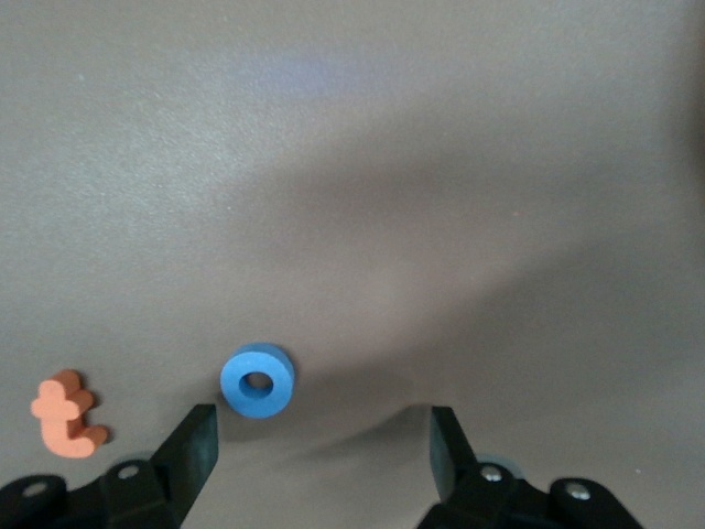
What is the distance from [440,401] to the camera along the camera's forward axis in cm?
15.4

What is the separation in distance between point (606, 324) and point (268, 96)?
0.452 feet

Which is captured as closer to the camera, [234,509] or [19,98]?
[19,98]

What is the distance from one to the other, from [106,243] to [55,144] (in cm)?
3.4

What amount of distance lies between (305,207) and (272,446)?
0.09 meters

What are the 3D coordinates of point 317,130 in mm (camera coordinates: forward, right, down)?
(135, -12, -43)

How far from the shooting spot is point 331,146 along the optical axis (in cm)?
13.6

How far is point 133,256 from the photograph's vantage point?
0.14 m

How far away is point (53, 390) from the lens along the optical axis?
0.14 metres

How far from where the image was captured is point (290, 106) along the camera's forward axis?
0.13 meters

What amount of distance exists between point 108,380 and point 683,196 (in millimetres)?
208

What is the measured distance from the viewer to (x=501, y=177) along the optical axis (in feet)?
0.45

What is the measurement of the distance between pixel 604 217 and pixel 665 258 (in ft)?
0.09

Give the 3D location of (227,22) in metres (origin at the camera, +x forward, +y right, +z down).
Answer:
(0.128, -0.039, -0.074)

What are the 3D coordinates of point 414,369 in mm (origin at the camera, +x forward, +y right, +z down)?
(152, 21, 37)

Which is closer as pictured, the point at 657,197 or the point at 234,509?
the point at 657,197

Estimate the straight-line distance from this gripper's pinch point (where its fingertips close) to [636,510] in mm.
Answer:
125

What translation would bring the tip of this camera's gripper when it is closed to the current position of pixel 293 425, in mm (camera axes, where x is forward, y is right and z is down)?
(-8, -12, -1)

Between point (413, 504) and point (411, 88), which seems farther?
point (413, 504)

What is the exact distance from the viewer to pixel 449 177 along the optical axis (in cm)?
13.8

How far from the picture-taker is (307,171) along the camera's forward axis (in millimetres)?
137

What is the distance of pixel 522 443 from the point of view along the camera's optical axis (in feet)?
0.52

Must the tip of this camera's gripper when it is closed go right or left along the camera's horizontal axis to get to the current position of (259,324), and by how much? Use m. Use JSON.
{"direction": "left", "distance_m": 0.022}

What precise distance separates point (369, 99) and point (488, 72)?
38 mm

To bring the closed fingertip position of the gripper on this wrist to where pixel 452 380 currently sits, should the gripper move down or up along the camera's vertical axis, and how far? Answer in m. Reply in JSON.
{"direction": "up", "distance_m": 0.019}
